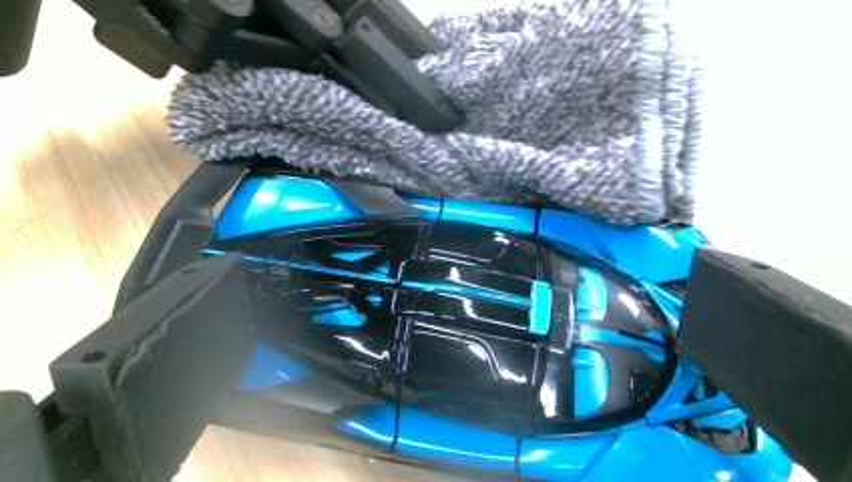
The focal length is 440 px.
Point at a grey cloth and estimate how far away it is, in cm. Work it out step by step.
Location: (543, 121)
Edges: (169, 112), (698, 112)
Size in the image = 698 - 169 = 529 px
Actual size ≈ 12.8 cm
Depth = focal length · actual size / size in the image = 440 · 12.8 / 529 = 10.6 cm
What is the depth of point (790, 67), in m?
0.168
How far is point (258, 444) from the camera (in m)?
0.108
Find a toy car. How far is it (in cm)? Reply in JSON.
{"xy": [453, 332], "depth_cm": 8.7}
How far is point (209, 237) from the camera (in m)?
0.104
